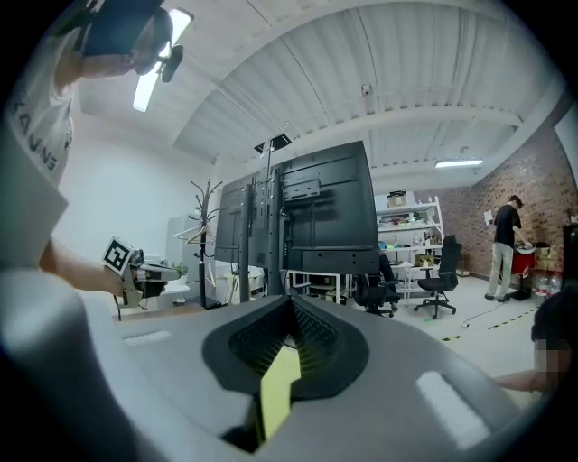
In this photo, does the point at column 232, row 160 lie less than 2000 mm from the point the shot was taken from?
No.
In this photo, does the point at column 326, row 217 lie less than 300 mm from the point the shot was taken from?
No.
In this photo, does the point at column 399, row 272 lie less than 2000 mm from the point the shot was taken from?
No.
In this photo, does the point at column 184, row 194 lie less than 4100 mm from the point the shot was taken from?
Yes.
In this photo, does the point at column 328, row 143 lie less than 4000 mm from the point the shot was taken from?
Yes.
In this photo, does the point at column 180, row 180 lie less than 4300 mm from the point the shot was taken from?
Yes.
